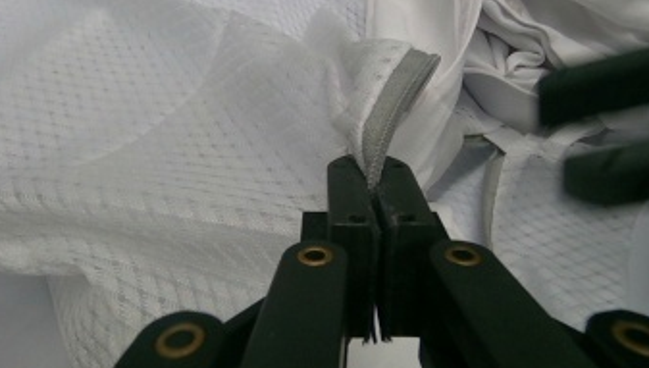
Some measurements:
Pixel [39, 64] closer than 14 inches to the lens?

yep

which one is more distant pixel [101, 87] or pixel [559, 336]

Pixel [101, 87] is farther.

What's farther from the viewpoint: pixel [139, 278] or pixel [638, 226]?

Pixel [638, 226] sits farther back.

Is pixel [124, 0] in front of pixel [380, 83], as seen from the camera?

nope

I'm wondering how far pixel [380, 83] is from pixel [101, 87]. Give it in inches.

Estimated: 6.3 inches.

